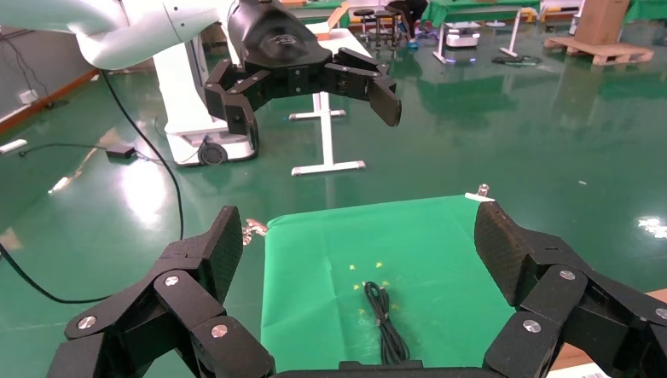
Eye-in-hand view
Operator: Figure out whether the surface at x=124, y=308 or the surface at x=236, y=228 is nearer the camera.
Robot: the surface at x=124, y=308
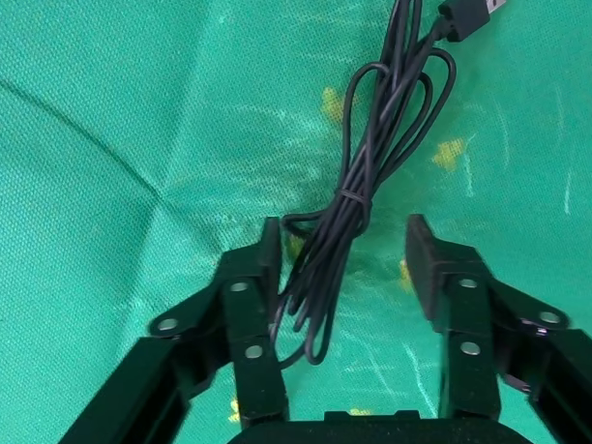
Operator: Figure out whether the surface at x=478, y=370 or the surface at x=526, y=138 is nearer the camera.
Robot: the surface at x=478, y=370
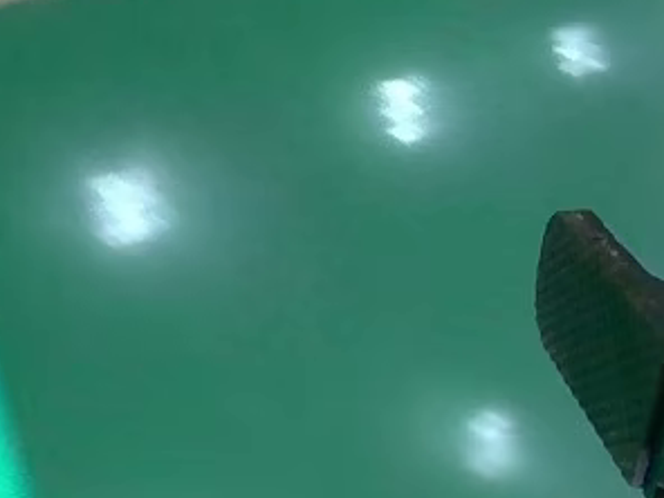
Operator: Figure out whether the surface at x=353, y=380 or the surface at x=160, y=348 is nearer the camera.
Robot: the surface at x=160, y=348
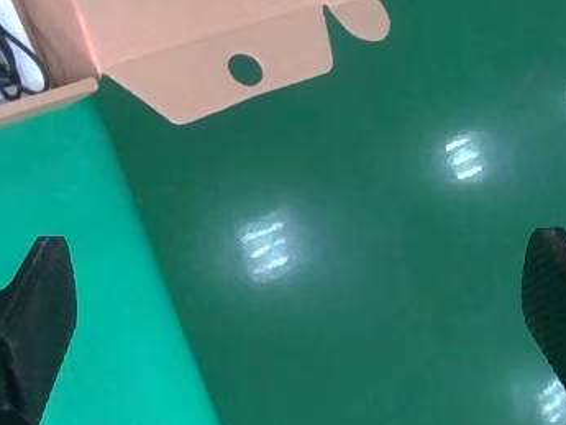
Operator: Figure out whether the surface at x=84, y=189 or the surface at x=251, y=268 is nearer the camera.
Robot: the surface at x=84, y=189
